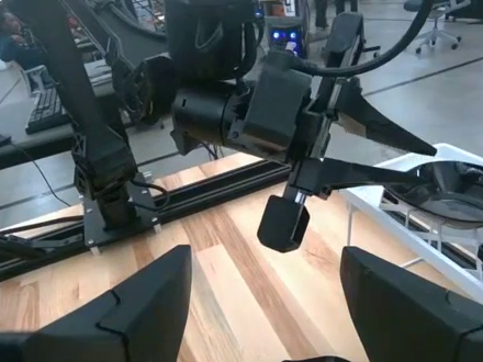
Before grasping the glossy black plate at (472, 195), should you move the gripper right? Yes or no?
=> Yes
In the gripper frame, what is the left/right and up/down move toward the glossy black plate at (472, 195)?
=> Right 0.188 m and down 0.045 m
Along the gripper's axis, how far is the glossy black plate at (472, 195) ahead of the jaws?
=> 0.182 m
